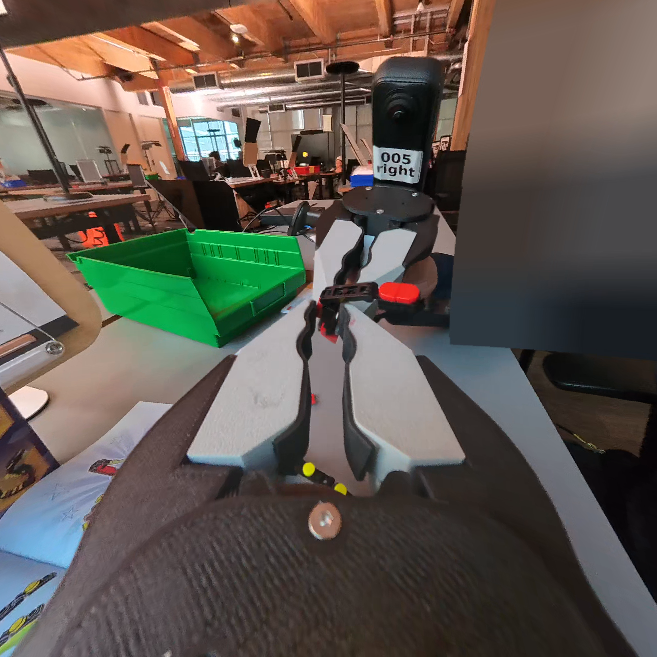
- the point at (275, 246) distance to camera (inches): 19
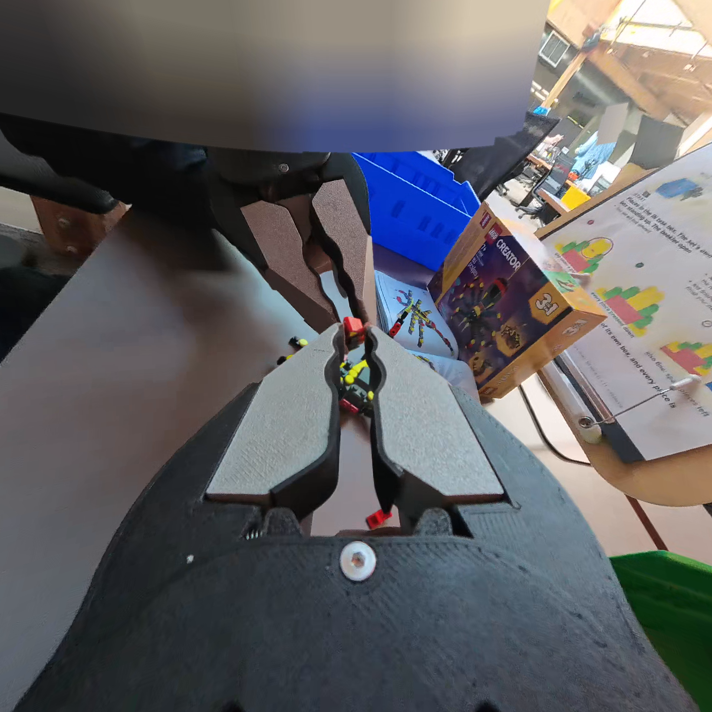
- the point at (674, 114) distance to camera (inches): 187
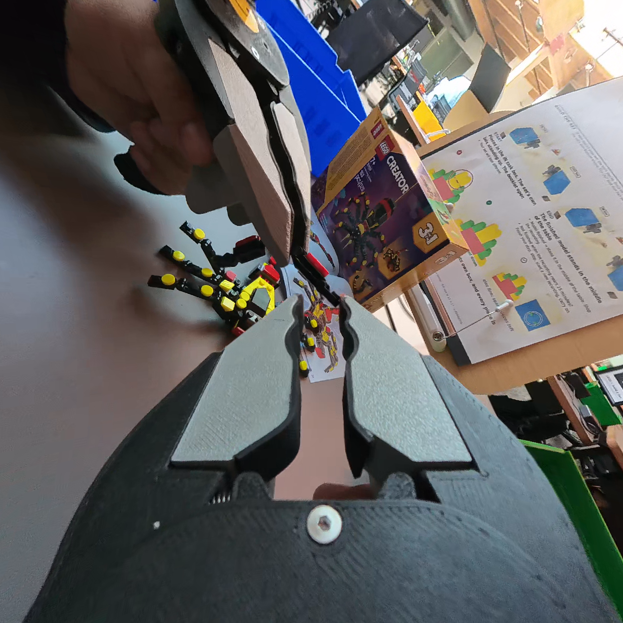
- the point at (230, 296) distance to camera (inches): 9
